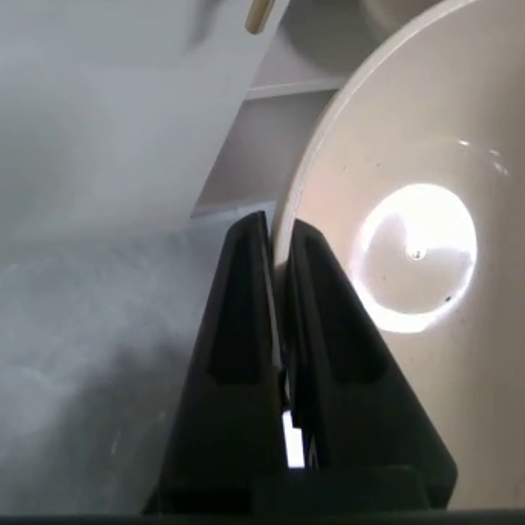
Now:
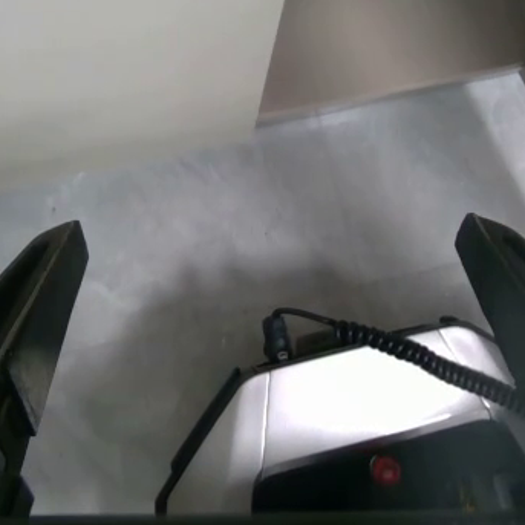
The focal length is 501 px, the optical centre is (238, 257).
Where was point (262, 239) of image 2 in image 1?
[191, 318]
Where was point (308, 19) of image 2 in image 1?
[231, 129]
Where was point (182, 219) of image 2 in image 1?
[116, 303]
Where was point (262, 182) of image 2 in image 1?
[189, 266]
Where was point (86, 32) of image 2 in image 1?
[76, 144]
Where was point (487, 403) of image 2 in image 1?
hidden
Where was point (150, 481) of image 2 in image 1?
out of view
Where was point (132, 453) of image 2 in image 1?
out of view
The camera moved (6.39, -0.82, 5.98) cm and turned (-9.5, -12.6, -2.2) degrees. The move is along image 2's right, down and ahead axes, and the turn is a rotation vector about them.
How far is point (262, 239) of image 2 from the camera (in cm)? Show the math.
Same point in image 1: (191, 318)
Lens distortion: small
Corrected for the turn = (191, 318) rotated by (9.5, 12.6, 2.2) degrees = (301, 235)
Parallax in x = 301 - 262 = 39 px
Pixels from centre = 301 - 238 = 63 px
Depth = (focal length * move right - pixels from centre * move ahead) / parallax = (501 * 6.39 - 63 * 5.98) / 39 = (3201.39 - 376.74) / 39 = 2824.65 / 39 = 72.4 cm
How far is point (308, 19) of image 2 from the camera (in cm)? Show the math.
Same point in image 1: (231, 129)
Lens distortion: small
Corrected for the turn = (231, 129) rotated by (9.5, 12.6, 2.2) degrees = (353, 33)
Parallax in x = 353 - 308 = 45 px
Pixels from centre = 353 - 238 = 115 px
Depth = (focal length * move right - pixels from centre * move ahead) / parallax = (501 * 6.39 - 115 * 5.98) / 45 = (3201.39 - 687.7) / 45 = 2513.69 / 45 = 55.9 cm
